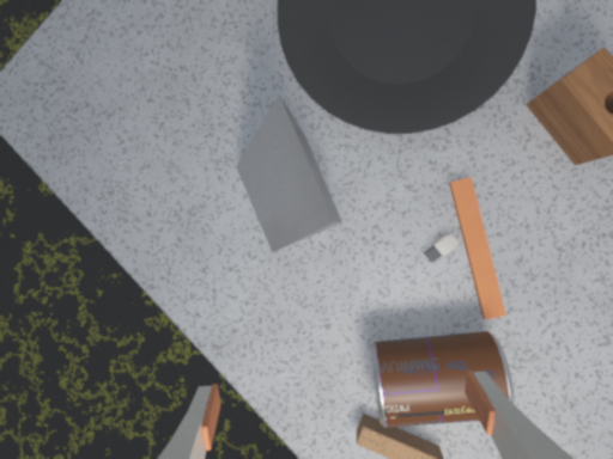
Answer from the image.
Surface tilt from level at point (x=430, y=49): 0°
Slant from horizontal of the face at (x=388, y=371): 34°
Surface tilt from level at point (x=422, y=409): 19°
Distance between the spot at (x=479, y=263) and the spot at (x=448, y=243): 3.5 centimetres
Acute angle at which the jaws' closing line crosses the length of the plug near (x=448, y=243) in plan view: 35°
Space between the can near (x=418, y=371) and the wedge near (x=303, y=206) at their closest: 11.3 centimetres
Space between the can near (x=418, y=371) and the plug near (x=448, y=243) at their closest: 6.8 centimetres
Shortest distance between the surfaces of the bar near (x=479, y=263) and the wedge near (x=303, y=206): 10.9 centimetres
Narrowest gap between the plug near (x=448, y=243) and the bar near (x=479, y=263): 0.6 centimetres
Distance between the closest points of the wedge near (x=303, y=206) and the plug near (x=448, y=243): 8.4 centimetres
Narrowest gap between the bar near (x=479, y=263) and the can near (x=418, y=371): 1.4 centimetres
